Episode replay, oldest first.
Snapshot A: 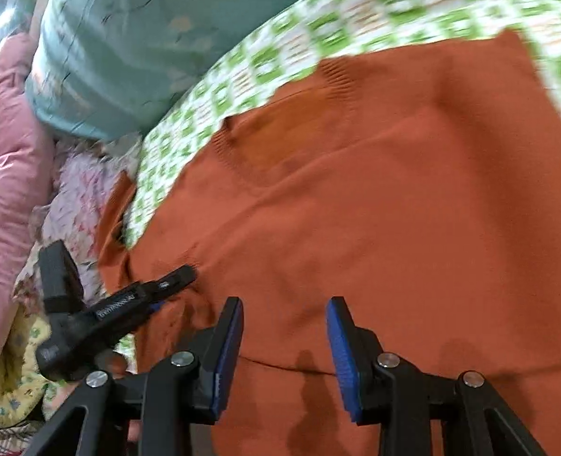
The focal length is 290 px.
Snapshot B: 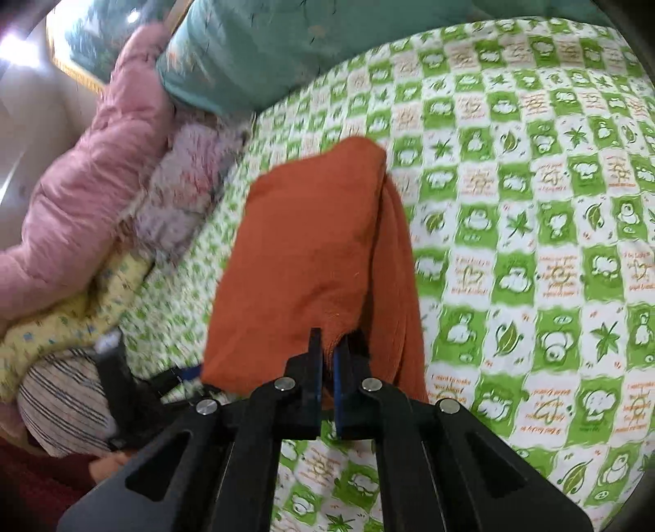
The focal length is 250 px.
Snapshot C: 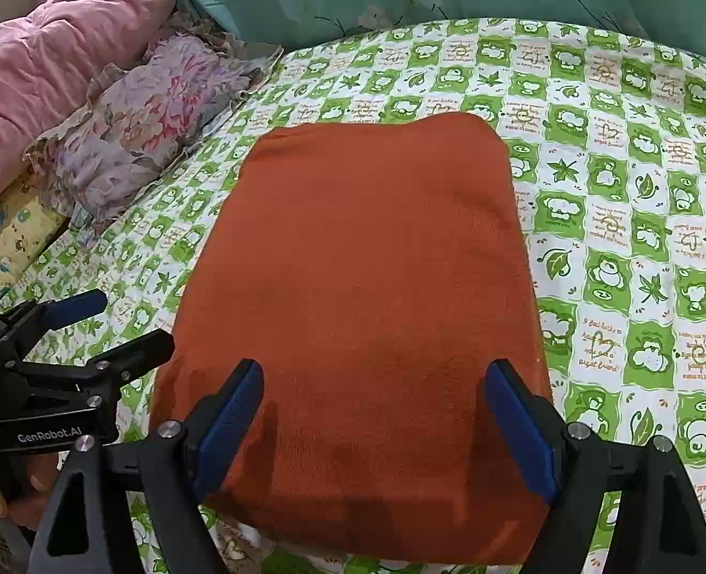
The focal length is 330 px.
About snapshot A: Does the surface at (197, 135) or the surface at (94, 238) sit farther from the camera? the surface at (94, 238)
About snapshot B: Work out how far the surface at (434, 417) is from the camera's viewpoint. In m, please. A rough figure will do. roughly 0.06 m
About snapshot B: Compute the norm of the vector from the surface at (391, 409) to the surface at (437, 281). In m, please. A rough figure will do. roughly 0.15 m
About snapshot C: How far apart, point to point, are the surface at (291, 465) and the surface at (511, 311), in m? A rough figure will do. roughly 0.12 m
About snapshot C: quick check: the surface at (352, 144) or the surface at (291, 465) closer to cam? the surface at (291, 465)
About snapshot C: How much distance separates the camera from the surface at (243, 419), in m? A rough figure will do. roughly 0.10 m
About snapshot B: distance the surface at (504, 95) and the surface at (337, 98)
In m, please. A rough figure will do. roughly 0.25 m
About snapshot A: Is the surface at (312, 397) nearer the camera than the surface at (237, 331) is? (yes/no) no
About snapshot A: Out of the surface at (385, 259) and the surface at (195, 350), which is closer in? the surface at (195, 350)
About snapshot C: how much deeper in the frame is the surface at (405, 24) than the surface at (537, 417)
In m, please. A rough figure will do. roughly 0.25 m
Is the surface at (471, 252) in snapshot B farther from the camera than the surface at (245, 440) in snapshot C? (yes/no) yes
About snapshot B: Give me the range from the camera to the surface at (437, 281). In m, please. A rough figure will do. roughly 0.19 m
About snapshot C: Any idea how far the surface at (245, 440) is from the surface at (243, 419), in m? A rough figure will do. roughly 0.07 m
